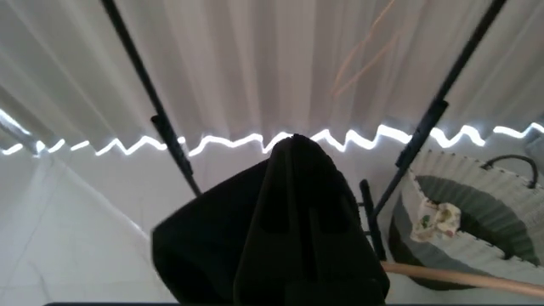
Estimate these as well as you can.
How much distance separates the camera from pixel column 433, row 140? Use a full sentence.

The distance between the lens and pixel column 433, row 140 is 1.50m.

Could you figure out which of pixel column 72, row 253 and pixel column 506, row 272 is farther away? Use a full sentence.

In this photo, of pixel column 72, row 253 and pixel column 506, row 272, the more distant one is pixel column 72, row 253.

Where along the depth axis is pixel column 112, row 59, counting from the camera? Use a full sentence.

The distance from the camera to pixel column 112, row 59 comes out to 1.10m.

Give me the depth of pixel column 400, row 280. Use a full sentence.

From where the picture was taken, pixel column 400, row 280 is about 1.10m away.

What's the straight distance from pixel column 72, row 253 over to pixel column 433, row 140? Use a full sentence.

The real-world distance between pixel column 72, row 253 and pixel column 433, row 140 is approximately 1.87m.

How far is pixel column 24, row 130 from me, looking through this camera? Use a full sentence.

The estimated depth of pixel column 24, row 130 from the camera is 1.44m.

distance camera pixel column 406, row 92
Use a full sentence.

The estimated depth of pixel column 406, row 92 from the camera is 1.31m.

